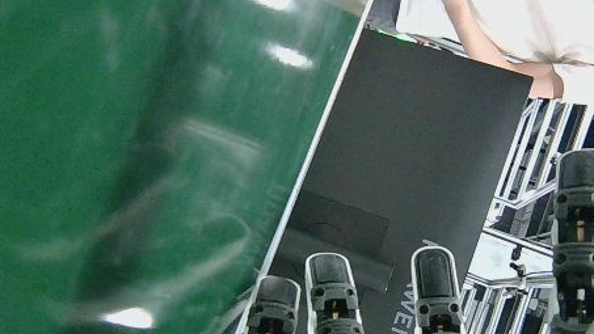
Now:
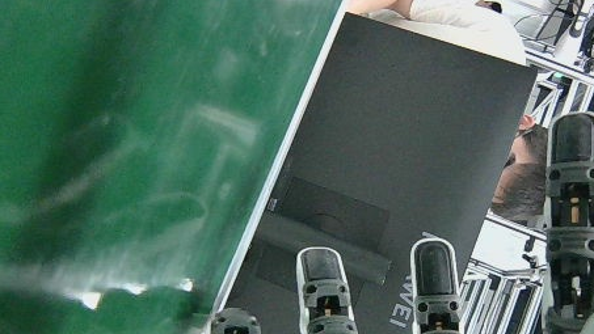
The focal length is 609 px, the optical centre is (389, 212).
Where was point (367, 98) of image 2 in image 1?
[366, 109]
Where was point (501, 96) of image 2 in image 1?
[498, 105]
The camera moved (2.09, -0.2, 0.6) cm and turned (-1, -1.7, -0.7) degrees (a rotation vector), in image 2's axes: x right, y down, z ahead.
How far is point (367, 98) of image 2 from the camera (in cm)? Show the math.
Match in image 1: (366, 109)
Lens distortion: small
Corrected for the turn = (366, 109) rotated by (1, 1.7, 0.7) degrees = (385, 98)
Shift in x = 385 − 367 = 18 px
Pixels from centre = 385 − 389 = -4 px
Depth = (focal length × move right − pixels from centre × move ahead) / shift = (609 × 2.09 − (-4) × 0.6) / 18 = (1272.81 − (-2.4)) / 18 = 1275.21 / 18 = 70.8 cm
